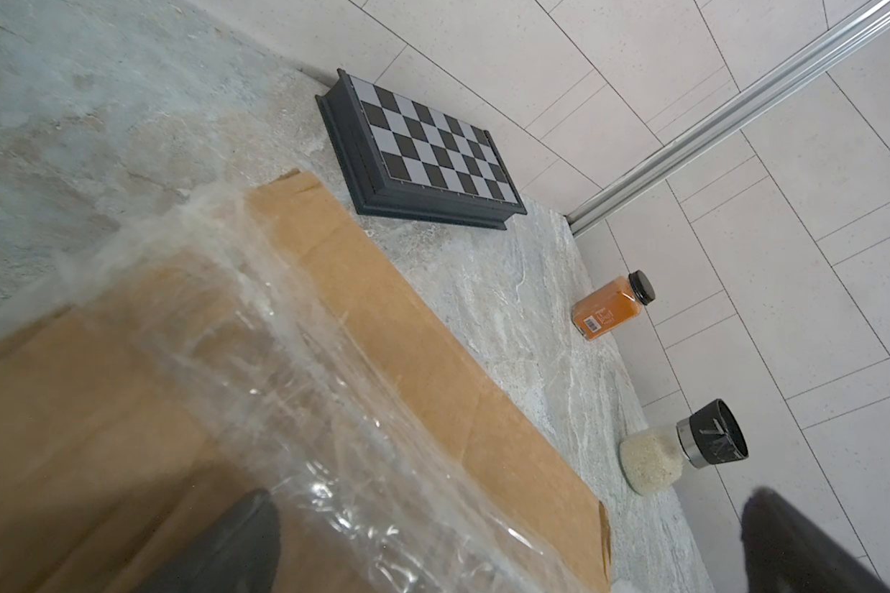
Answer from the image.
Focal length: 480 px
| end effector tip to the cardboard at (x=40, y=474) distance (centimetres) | 8 |
